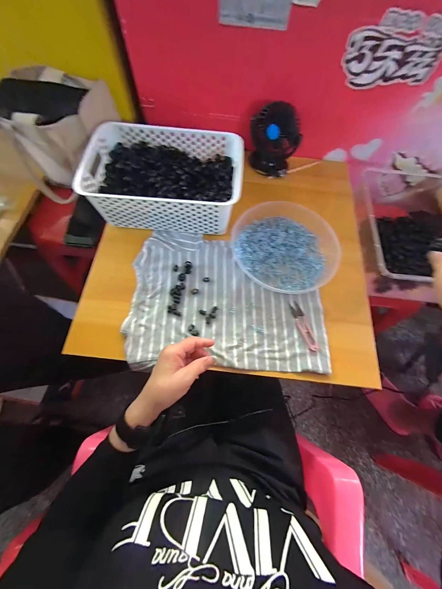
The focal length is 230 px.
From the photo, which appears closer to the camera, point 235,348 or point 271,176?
point 235,348

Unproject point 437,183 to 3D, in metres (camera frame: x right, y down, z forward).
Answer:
(0.645, -0.329, 0.672)

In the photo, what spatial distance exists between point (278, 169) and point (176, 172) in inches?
10.76

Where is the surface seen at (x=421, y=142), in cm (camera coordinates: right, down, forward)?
(50.9, -38.6, 57.5)

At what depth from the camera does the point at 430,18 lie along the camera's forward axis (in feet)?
1.29

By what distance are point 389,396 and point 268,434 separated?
67.2 centimetres

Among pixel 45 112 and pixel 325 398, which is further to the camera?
pixel 325 398

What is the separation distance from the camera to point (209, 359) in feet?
1.18

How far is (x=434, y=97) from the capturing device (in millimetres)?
484

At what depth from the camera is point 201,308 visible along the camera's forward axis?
45.5 centimetres

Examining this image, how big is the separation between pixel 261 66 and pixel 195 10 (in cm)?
16.8

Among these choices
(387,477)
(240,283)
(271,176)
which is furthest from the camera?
(387,477)

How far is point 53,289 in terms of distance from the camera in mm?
979

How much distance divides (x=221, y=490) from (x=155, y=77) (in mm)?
830

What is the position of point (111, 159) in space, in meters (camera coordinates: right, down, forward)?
(-0.249, -0.307, 0.513)

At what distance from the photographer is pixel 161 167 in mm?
522

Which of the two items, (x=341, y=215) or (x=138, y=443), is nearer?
(x=138, y=443)

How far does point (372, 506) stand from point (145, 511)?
0.97 metres

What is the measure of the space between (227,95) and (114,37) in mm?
275

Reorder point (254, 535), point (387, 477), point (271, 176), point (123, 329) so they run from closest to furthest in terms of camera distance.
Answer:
point (254, 535), point (123, 329), point (271, 176), point (387, 477)

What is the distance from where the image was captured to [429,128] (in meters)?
0.55

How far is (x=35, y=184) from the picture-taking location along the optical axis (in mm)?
583

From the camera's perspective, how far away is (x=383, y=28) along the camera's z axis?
1.347 feet
